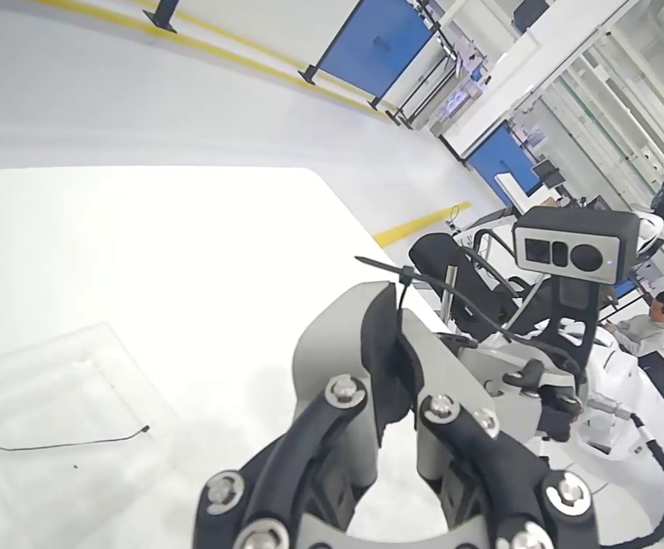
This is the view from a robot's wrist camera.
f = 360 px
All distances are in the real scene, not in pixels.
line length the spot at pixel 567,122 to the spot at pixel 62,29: 5.88 m
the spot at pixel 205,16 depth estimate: 2.37 m
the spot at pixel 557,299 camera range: 0.22 m
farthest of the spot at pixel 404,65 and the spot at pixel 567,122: the spot at pixel 567,122
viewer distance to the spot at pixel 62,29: 1.64 m
